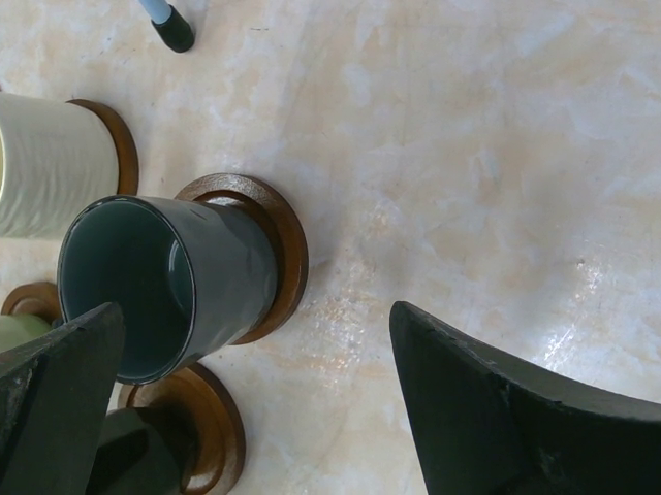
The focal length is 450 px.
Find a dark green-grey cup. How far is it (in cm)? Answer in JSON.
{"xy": [168, 257], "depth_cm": 28.6}
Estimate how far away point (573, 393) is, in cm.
7.6
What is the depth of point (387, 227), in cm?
24.5
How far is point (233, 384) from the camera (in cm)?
30.2
